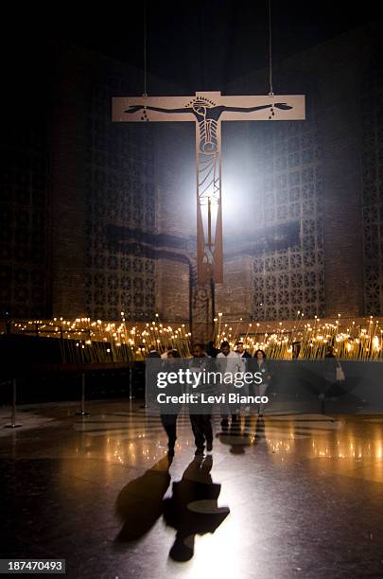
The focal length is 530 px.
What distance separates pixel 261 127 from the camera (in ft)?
59.3

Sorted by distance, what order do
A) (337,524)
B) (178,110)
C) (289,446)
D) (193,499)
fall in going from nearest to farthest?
(337,524) → (193,499) → (289,446) → (178,110)

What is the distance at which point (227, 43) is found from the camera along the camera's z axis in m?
16.0

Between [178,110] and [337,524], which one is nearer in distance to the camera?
[337,524]

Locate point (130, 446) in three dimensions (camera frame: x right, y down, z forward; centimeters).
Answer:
(-80, 203, 692)

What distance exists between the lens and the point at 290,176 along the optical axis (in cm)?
1717

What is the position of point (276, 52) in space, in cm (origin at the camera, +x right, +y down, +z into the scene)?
(265, -739, 1662)

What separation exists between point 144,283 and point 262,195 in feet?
16.1

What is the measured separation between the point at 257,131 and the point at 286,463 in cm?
1433

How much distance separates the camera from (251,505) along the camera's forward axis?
4.27 meters

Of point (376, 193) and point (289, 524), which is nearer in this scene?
point (289, 524)

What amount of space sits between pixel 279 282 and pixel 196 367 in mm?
11123

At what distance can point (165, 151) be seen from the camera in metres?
18.4

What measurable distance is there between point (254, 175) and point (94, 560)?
16017mm

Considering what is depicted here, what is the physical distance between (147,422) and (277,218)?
33.5 ft

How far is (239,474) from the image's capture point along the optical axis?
5332 mm

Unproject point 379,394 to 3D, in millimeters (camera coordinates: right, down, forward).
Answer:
(3555, 1992, 10070)

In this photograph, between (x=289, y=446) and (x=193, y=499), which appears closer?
(x=193, y=499)

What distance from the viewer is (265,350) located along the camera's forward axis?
12.4 m

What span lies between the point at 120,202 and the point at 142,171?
150 centimetres

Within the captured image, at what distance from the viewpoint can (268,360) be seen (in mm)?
11016

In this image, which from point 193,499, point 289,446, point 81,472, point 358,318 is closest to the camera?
point 193,499

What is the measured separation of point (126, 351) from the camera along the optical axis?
12.2 m
